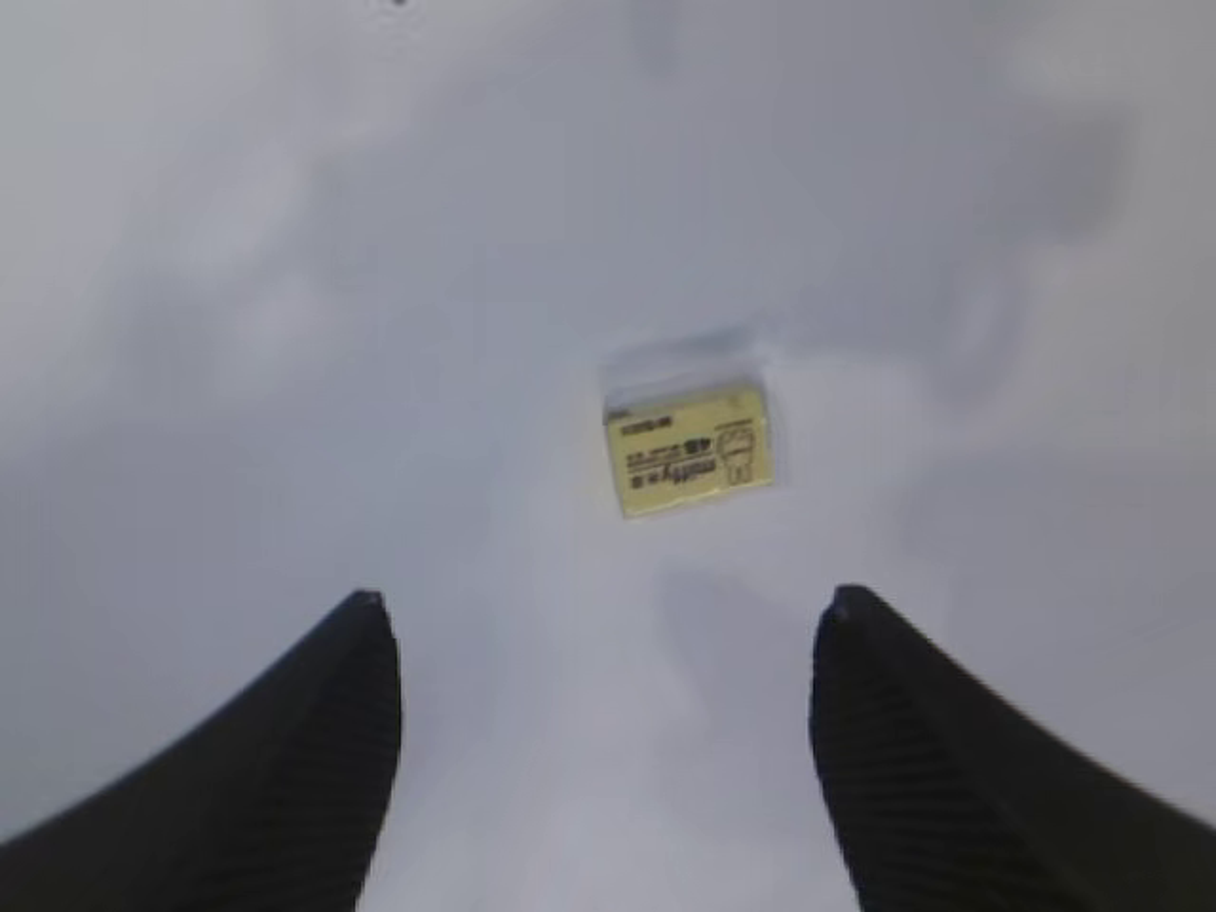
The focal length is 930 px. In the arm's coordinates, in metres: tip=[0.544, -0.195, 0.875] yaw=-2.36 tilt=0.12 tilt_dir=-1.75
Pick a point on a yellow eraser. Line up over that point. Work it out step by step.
Yellow eraser: at (688, 449)
Going straight down, the gripper lands at: (558, 410)
Gap right in the image ≈ 0.025 m
Gap up in the image ≈ -0.006 m
Image right, in the arm's axes = (cos(yaw), sin(yaw)) = (cos(-2.36), sin(-2.36)) = (-0.710, -0.704)
Image up, in the arm's axes = (-sin(yaw), cos(yaw)) = (0.704, -0.710)
Move = gap right · image right + gap up · image up = 0.025 · (-0.710, -0.704) + (-0.006) · (0.704, -0.710) = (-0.022, -0.013) m
Goal = tip + move = (0.544, -0.195) + (-0.022, -0.013) = (0.522, -0.208) m
Length of the move = √((-0.022)² + (-0.013)²) = 0.026 m
Lined up before the move (within 0.02 m)? 0.026 ≥ 0.02, so no
